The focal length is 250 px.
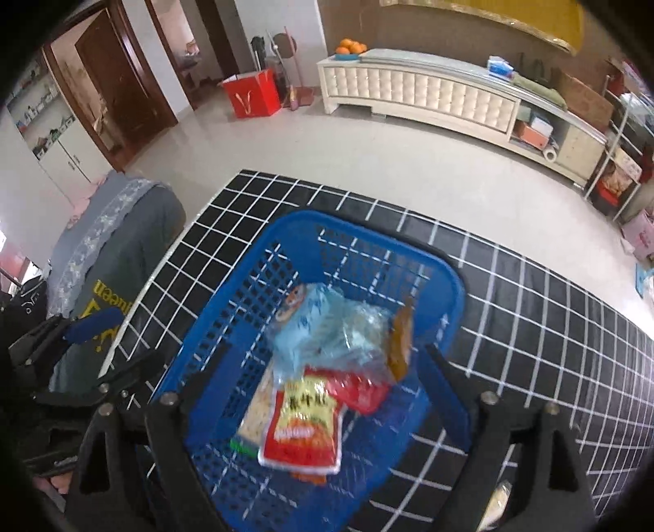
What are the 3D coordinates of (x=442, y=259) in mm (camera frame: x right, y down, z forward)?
(83, -14, 168)

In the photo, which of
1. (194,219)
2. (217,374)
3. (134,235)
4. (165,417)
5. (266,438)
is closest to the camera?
(165,417)

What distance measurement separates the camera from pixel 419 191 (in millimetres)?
931

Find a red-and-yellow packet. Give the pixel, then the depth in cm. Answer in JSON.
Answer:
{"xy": [305, 426], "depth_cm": 20.0}

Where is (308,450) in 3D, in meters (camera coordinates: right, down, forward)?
(-0.017, 0.156, 0.189)

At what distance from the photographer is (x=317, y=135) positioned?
1.223 metres

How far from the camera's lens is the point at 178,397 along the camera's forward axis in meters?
0.067

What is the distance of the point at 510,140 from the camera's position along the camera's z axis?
0.910 meters

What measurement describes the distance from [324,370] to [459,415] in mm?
178

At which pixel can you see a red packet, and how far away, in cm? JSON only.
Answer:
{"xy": [364, 391], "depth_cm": 22.6}

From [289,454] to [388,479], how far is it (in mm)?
111

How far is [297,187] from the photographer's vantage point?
0.409m

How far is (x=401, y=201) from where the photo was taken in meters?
0.920

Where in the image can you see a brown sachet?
(401,340)

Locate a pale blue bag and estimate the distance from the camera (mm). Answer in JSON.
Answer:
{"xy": [311, 323], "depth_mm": 233}

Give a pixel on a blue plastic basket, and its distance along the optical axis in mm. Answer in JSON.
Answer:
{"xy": [229, 311], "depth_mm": 206}

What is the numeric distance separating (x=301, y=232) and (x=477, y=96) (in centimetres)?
128.2

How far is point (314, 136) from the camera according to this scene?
122.0 centimetres

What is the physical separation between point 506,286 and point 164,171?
199.6 cm

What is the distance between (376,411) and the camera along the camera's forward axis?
0.757 ft

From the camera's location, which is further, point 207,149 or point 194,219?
point 207,149
